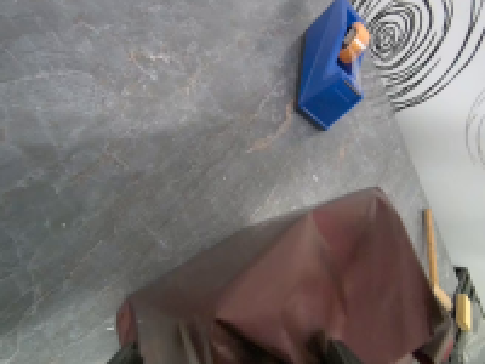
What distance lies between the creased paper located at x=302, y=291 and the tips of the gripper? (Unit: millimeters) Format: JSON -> {"estimate_mm": 34}
